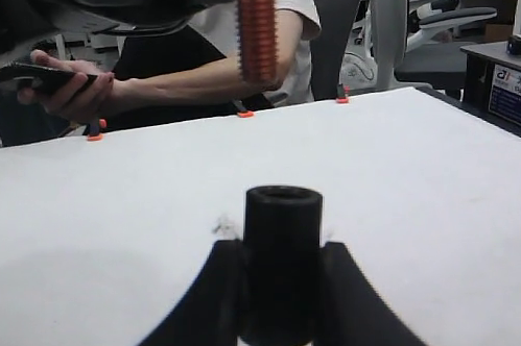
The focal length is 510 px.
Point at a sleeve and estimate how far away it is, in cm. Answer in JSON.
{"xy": [282, 230], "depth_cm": 10.5}
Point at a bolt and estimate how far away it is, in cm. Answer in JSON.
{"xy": [256, 1], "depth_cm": 9.1}
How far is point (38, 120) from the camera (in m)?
1.775
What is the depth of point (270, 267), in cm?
10.5
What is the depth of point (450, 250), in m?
0.395
